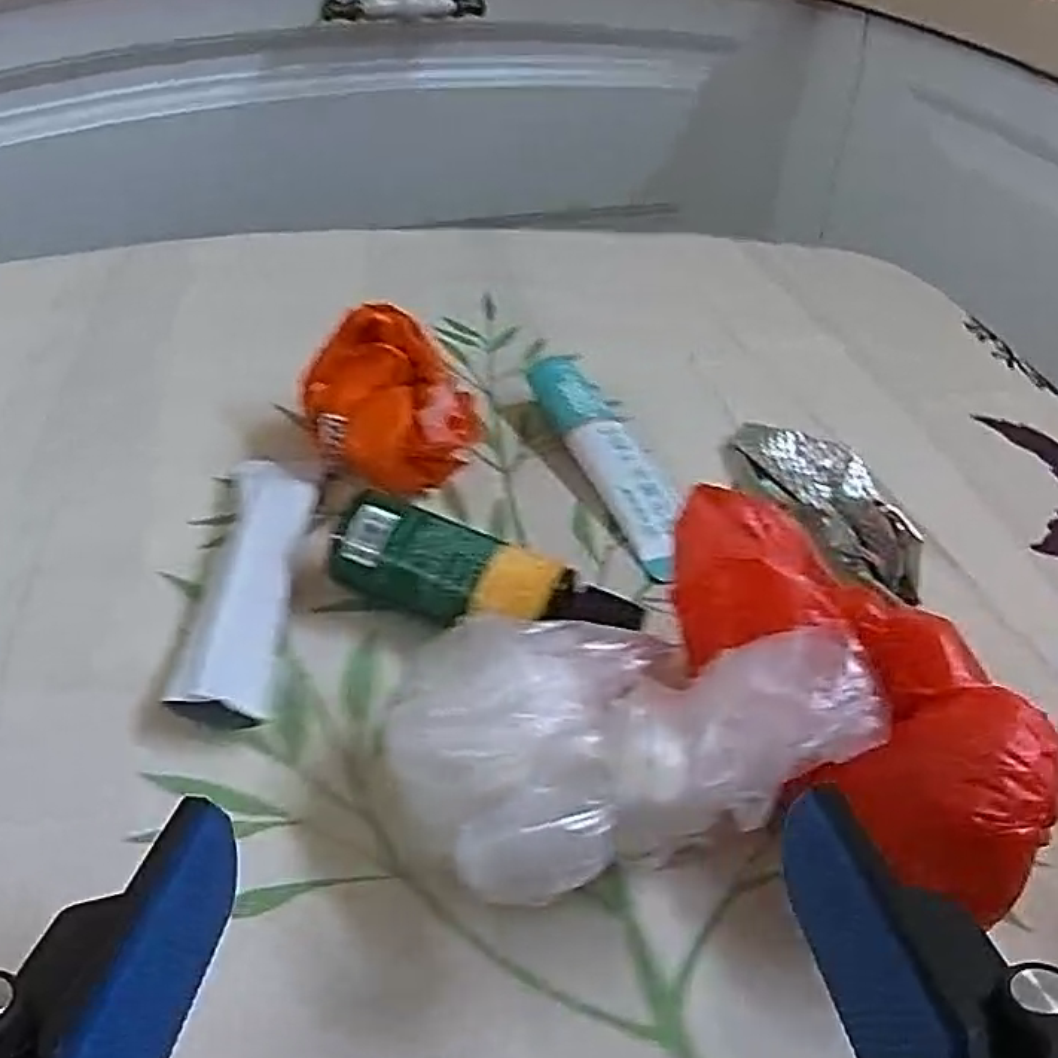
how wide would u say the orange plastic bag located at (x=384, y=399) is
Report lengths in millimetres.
It measures about 41 mm.
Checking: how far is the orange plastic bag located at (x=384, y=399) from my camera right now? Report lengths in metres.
Estimated at 0.229 m.
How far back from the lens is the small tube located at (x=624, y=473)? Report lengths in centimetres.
The depth is 24.6 cm.
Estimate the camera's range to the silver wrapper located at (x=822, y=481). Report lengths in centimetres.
Roughly 24.6 cm from the viewpoint.
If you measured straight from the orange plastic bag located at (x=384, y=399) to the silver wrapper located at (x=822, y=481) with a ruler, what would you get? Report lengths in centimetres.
About 12.2 cm.
